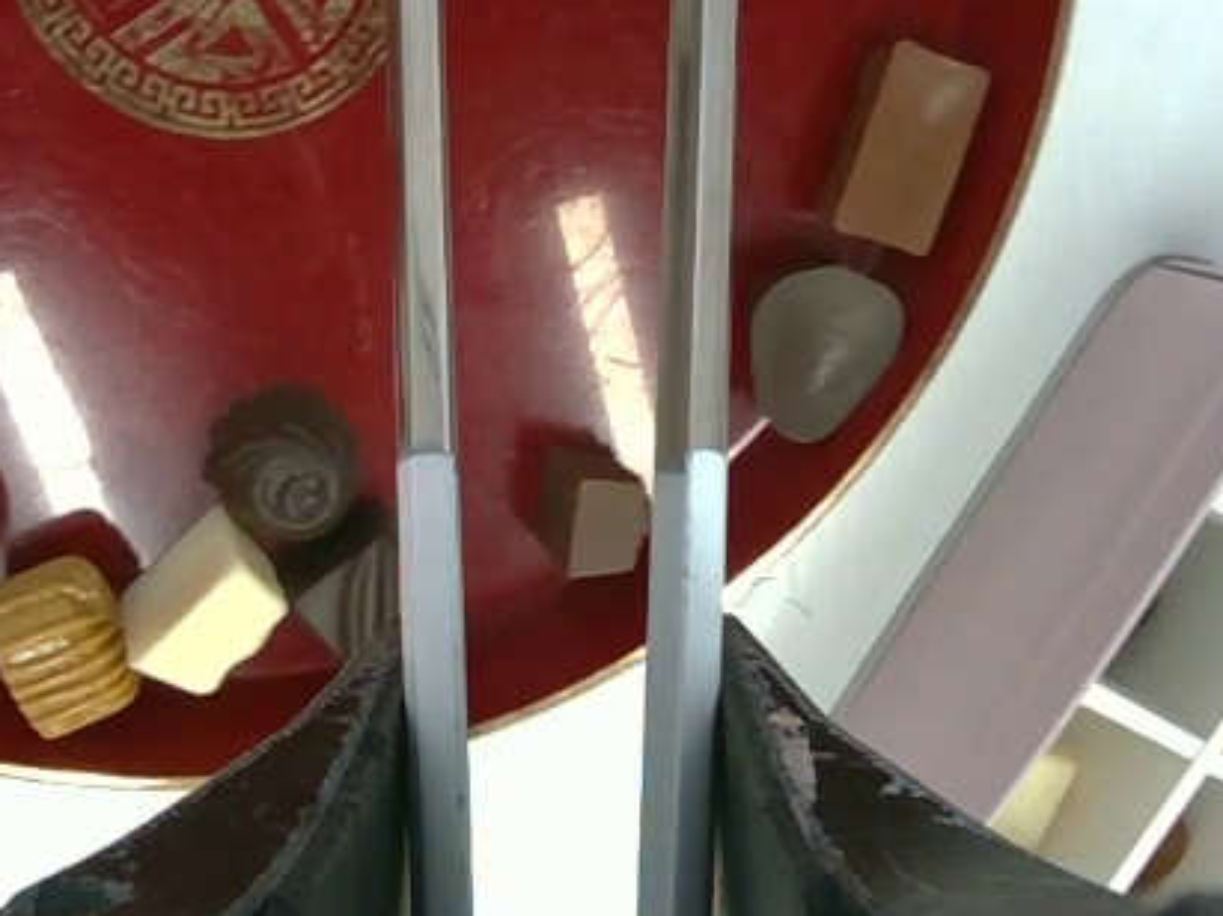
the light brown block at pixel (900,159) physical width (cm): 2.4
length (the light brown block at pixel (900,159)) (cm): 3.6
